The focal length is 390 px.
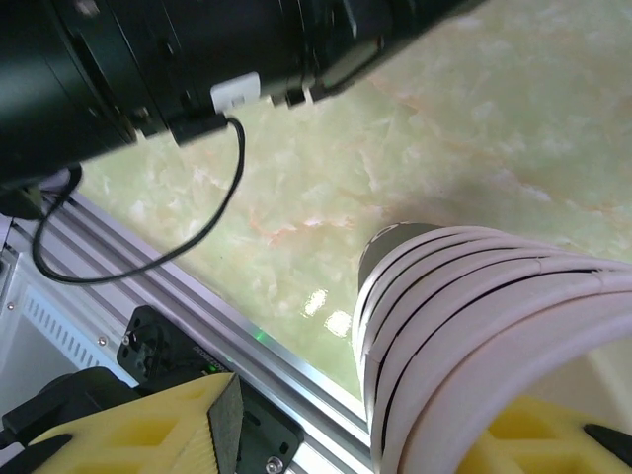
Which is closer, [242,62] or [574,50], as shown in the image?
[242,62]

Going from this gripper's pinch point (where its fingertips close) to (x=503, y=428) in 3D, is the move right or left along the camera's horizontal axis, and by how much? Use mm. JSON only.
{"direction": "right", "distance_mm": 32}

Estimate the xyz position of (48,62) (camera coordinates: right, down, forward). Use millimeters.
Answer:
(-63, -41, 88)

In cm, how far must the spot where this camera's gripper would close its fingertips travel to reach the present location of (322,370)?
22.2

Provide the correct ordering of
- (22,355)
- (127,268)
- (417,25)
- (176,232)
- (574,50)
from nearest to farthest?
(417,25)
(574,50)
(176,232)
(127,268)
(22,355)

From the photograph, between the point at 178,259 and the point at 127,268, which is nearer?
the point at 178,259

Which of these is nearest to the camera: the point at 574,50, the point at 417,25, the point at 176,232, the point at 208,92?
the point at 417,25

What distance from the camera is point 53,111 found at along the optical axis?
0.308ft

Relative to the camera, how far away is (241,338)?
1.097 ft

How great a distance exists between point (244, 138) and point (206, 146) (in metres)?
0.040

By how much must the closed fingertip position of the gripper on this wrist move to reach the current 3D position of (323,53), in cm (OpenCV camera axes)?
(0.0, -8.7, 1.2)

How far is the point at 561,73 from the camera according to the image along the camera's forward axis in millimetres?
233

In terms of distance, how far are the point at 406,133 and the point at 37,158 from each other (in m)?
0.224

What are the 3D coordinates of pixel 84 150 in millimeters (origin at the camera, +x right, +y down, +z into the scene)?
(-66, -24, 107)

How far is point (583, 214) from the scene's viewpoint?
231 millimetres

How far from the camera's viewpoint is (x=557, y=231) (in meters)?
0.237

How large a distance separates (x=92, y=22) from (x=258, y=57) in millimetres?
40

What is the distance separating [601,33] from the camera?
0.735 ft

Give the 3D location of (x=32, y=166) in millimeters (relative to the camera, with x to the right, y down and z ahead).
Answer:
(-78, -19, 103)

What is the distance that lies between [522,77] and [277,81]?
194mm

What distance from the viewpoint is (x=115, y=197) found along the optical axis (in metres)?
0.386

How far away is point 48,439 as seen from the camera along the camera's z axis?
62 millimetres

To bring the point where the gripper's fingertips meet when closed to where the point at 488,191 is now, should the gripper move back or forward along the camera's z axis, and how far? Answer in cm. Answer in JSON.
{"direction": "forward", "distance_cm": 15.9}

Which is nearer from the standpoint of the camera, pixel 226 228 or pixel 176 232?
pixel 226 228

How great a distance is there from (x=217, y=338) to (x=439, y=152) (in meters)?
0.242

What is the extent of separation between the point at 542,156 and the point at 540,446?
0.739 feet

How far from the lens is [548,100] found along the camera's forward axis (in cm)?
23.6
